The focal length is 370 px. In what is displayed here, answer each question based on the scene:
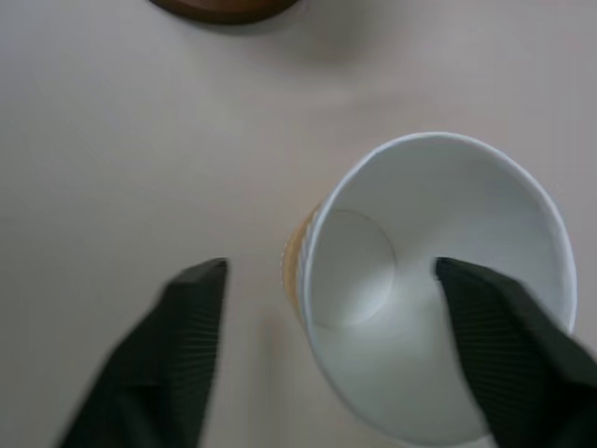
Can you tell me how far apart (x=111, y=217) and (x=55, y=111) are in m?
0.049

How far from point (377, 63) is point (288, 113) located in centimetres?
5.2

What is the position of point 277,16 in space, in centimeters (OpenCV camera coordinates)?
(-0.8, -9.6, 16.8)

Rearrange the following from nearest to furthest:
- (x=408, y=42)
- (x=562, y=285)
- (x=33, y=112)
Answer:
(x=562, y=285), (x=33, y=112), (x=408, y=42)

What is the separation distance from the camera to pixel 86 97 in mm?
153

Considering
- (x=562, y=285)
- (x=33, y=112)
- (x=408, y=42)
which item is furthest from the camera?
(x=408, y=42)

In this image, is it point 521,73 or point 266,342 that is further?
point 521,73

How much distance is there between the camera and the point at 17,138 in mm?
147

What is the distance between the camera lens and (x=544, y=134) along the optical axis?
0.665 feet

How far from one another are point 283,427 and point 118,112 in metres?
0.145

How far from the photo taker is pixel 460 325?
3.49 inches

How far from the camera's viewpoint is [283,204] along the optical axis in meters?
0.167

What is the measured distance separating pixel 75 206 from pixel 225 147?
0.067 metres

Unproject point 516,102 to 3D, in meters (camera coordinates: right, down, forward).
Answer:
(0.121, -0.067, 0.199)

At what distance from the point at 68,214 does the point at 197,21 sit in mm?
99

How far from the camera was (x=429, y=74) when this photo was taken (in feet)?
0.612

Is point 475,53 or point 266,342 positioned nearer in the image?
point 266,342

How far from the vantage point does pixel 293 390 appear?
148mm

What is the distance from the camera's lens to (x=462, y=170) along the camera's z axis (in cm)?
10.2

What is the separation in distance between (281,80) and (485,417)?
0.149m

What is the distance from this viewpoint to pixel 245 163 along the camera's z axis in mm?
165

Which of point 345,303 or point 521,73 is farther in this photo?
point 521,73

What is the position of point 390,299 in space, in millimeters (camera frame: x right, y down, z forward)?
(44, 34, 168)
